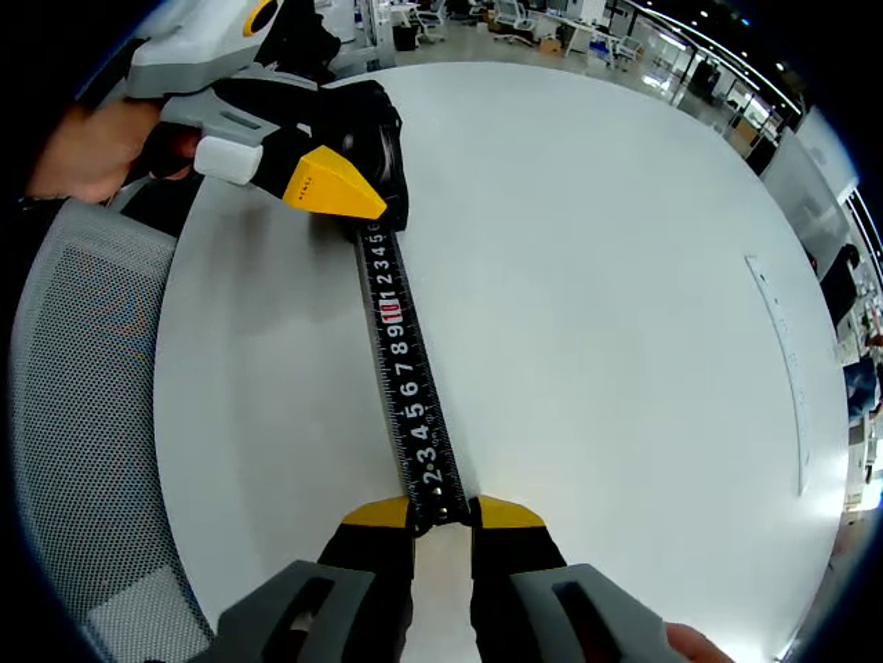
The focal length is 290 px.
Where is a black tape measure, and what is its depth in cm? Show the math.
Position in the image: (418, 431)
Edge pixels: (380, 383), (429, 370)
Span in pixels = sqrt((429 - 380)^2 + (383 - 370)^2) = 51 px
Real span: about 2.1 cm
Distance from the camera = focal length * real span / span in pixels = 290 * 2.1 / 51 = 11.9 cm
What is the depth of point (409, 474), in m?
0.105
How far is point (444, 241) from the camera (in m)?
0.167
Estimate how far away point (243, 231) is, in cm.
17.9
